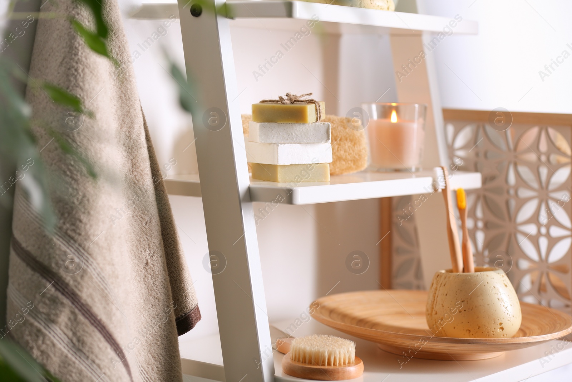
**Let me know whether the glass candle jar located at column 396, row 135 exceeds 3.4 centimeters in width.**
yes

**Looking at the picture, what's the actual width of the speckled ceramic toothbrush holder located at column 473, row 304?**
9.1 centimeters

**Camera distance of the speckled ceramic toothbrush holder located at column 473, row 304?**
82.0 centimeters

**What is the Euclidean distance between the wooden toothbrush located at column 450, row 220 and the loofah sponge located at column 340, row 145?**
14.0 centimeters

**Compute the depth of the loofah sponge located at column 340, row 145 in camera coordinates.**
89.5 centimeters

